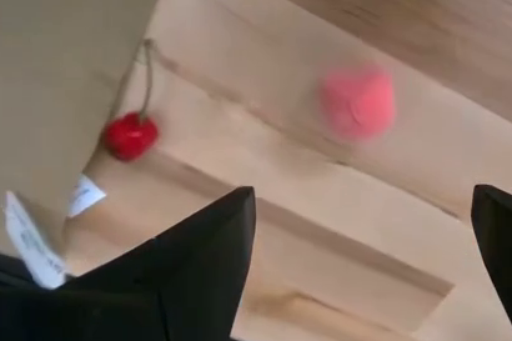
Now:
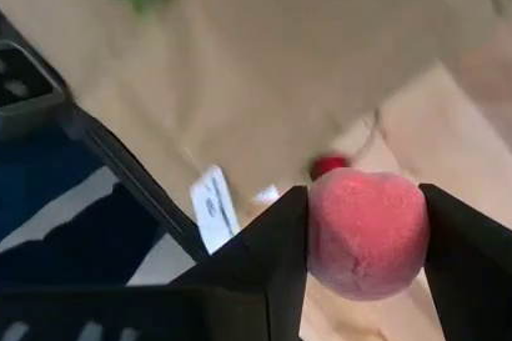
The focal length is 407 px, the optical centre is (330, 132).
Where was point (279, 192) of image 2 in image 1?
[103, 189]
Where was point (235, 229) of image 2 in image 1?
[47, 254]
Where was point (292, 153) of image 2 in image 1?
[86, 136]
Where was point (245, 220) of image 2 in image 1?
[86, 236]
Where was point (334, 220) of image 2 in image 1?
moved
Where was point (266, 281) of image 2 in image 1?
on the gripper
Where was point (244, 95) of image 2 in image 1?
out of view
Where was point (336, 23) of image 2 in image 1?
out of view
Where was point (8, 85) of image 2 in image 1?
out of view
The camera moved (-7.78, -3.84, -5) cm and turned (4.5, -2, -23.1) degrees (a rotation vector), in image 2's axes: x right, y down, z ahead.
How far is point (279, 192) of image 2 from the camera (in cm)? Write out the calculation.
In image 1: (103, 189)
Lens distortion: small
Corrected for the turn = (103, 189) rotated by (-4.5, 2, 23.1) degrees = (110, 130)
Parallax in x = 110 - 279 = -169 px
Pixels from centre = 110 - 330 = -220 px
Depth = (focal length × move right - pixels from centre × move ahead) / parallax = (407 × (-7.78) - (-220) × (-5)) / (-169) = (-3166.46 - 1100) / (-169) = -4266.46 / (-169) = 25.2 cm
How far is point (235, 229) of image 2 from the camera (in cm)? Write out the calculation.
In image 1: (47, 254)
Lens distortion: small
Corrected for the turn = (47, 254) rotated by (-4.5, 2, 23.1) degrees = (32, 167)
Parallax in x = 32 - 235 = -203 px
Pixels from centre = 32 - 330 = -298 px
Depth = (focal length × move right - pixels from centre × move ahead) / parallax = (407 × (-7.78) - (-298) × (-5)) / (-203) = (-3166.46 - 1490) / (-203) = -4656.46 / (-203) = 22.9 cm
